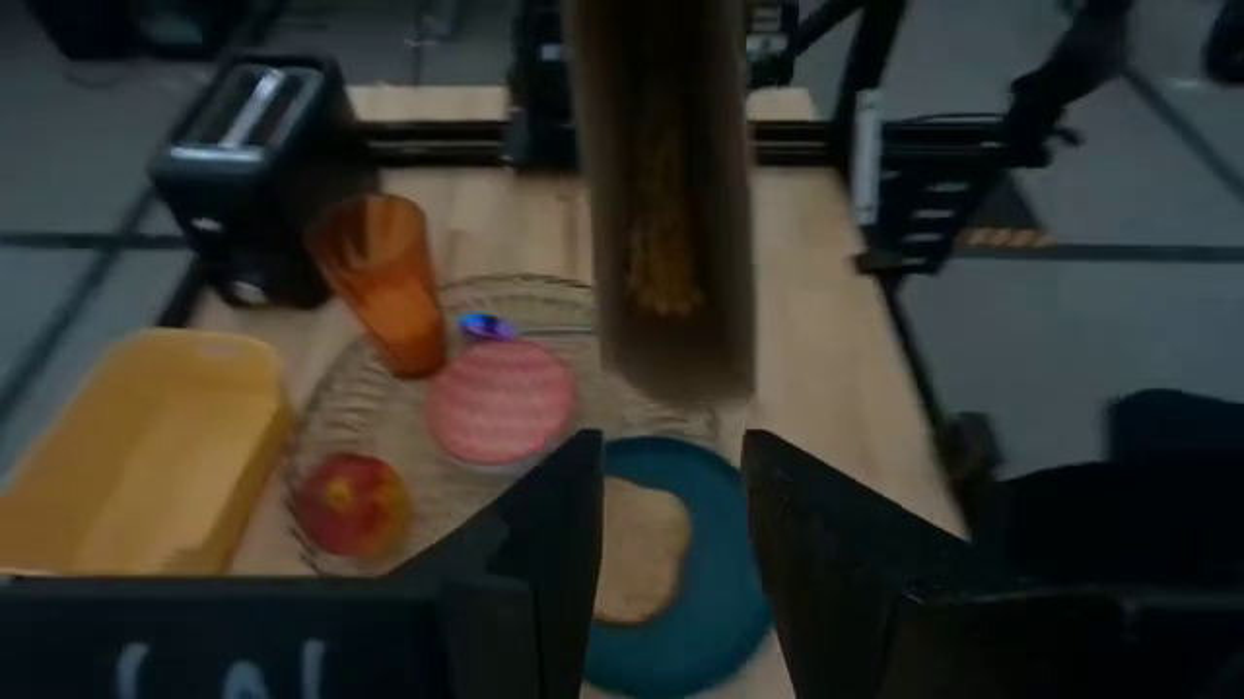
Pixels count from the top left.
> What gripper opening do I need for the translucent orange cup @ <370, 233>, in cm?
approx. 7.5 centimeters
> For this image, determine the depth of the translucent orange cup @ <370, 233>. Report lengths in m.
approx. 0.532 meters
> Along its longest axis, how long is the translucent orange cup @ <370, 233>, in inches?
approx. 6.1 inches
